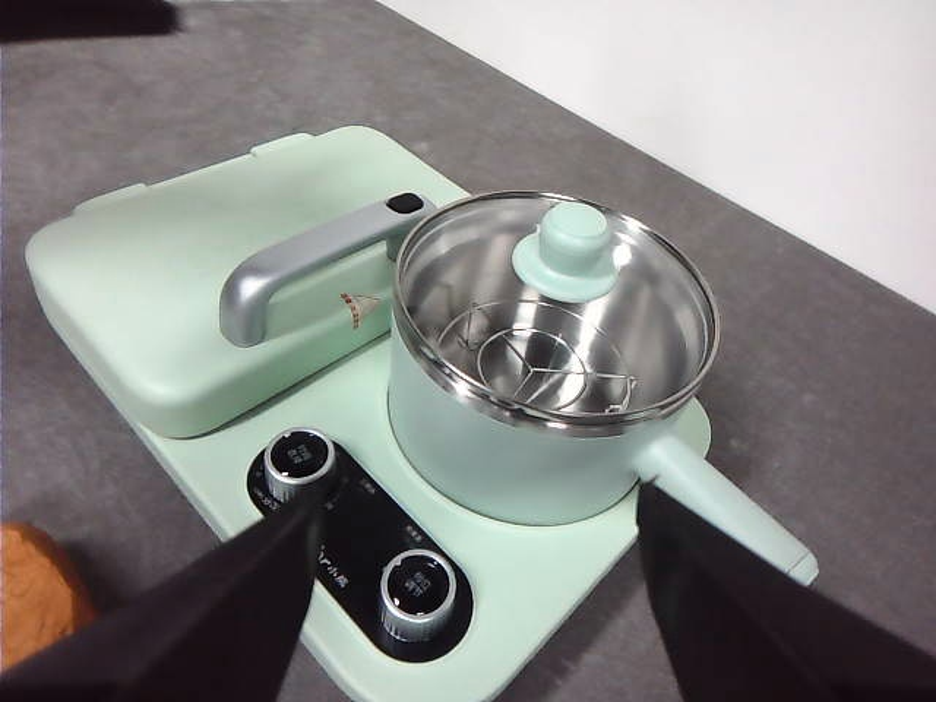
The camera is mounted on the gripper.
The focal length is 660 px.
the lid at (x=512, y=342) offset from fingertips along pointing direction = 25.5 cm
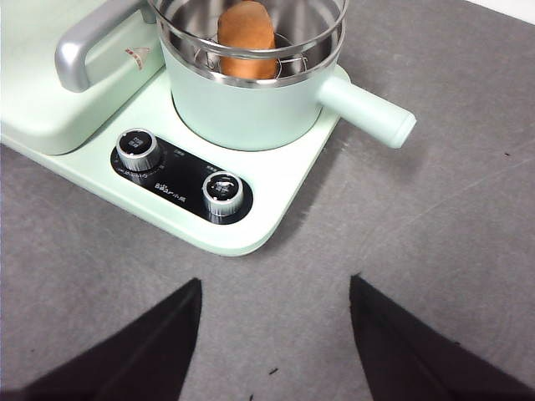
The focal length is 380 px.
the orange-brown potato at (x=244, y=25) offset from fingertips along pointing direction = 23.8 cm
